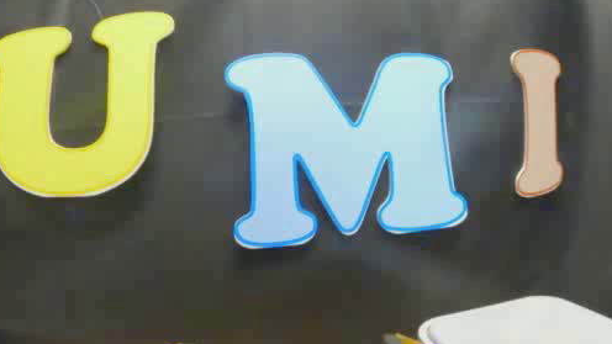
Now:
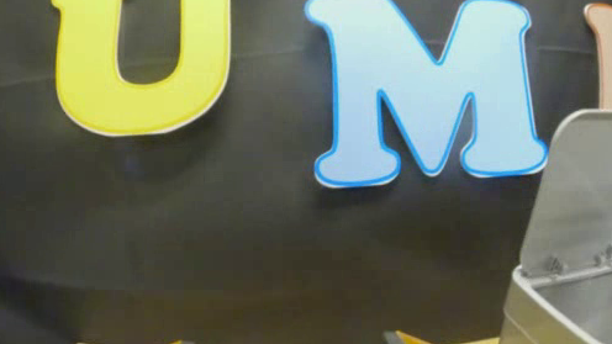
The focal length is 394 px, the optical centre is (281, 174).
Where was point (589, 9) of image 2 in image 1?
[516, 56]
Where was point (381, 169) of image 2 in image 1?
[298, 230]
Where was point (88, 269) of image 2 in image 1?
[30, 318]
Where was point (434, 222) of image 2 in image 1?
[352, 278]
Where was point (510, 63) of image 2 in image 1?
[428, 120]
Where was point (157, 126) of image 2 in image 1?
[86, 189]
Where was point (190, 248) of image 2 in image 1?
[122, 302]
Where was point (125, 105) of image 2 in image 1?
[56, 167]
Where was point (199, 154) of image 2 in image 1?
[128, 213]
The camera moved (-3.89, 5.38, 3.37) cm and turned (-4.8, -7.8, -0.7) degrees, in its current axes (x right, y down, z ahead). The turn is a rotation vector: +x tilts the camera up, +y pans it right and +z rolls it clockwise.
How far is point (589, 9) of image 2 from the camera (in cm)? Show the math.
In image 1: (516, 56)
Lens distortion: too large to triangulate
Estimated depth ~ 53.7 cm
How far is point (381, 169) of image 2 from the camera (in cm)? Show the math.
In image 1: (298, 230)
Lens distortion: too large to triangulate
Estimated depth ~ 56.6 cm
